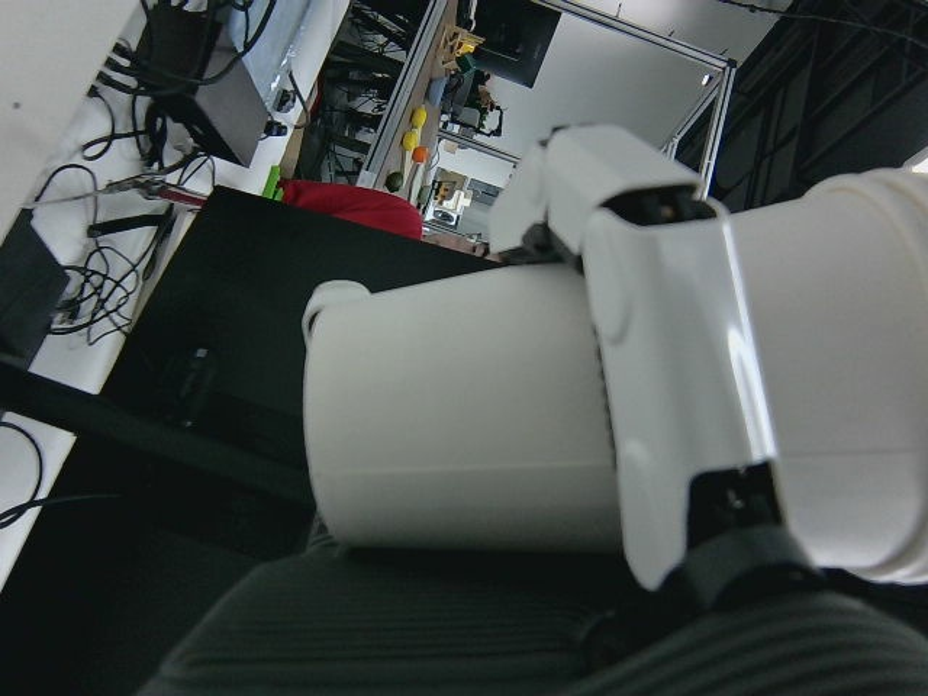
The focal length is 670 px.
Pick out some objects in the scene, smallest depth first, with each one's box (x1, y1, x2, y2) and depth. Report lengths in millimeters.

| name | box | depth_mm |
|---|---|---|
| black cable | [0, 493, 122, 529] | 542 |
| black cable | [144, 102, 168, 170] | 730 |
| black cable | [49, 233, 158, 345] | 749 |

